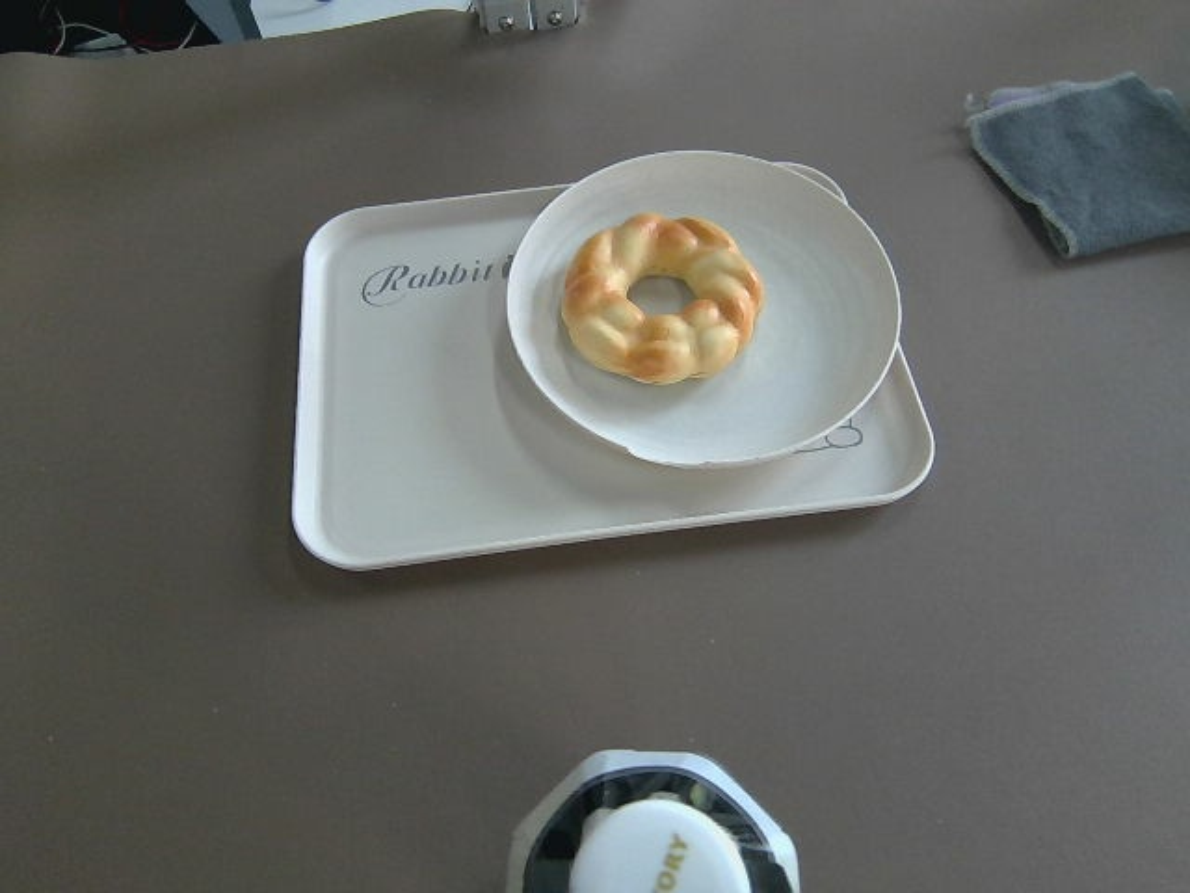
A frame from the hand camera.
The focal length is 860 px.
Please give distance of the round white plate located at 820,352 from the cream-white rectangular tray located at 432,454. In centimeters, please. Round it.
21 cm
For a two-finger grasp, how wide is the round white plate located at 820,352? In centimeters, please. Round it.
20 cm
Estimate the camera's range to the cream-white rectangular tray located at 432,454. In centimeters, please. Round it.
43 cm
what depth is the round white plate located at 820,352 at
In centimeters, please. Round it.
45 cm
